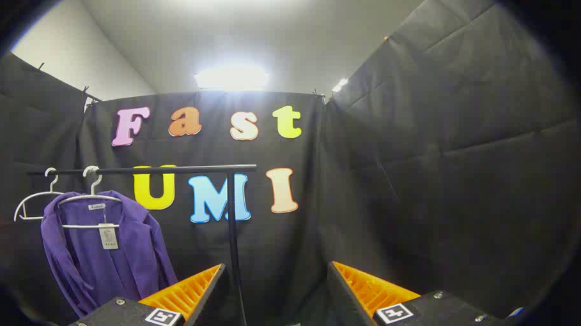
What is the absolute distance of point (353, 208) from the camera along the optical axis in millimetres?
974

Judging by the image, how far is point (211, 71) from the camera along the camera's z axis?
293.9 centimetres

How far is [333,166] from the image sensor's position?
1.228 meters

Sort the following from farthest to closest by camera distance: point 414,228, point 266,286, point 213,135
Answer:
1. point 213,135
2. point 266,286
3. point 414,228

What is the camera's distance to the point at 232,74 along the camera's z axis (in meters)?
3.143

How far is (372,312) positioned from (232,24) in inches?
110.87

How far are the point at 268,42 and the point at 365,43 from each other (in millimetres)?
1411

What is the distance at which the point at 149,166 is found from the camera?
111.0 centimetres

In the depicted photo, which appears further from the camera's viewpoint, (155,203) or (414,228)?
(155,203)

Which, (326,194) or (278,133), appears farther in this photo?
(278,133)

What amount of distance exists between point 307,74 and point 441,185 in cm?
339.9

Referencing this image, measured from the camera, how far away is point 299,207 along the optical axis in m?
1.252

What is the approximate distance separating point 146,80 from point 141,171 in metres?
3.522

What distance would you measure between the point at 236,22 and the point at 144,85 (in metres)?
2.067

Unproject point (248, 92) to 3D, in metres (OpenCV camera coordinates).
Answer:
(-0.310, -0.617, 1.463)

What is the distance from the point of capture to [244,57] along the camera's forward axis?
268.2 centimetres

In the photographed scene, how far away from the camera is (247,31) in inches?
81.59

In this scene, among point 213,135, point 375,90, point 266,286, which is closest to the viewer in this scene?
point 375,90

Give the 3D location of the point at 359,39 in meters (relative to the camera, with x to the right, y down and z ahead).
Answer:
(1.017, -2.008, 2.303)

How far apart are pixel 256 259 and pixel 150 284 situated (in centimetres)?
77.3

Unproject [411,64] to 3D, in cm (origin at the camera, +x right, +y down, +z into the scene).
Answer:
(44.6, -41.1, 56.8)

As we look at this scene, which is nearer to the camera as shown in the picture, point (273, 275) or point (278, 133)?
point (273, 275)

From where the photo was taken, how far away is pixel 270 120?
1.413 meters
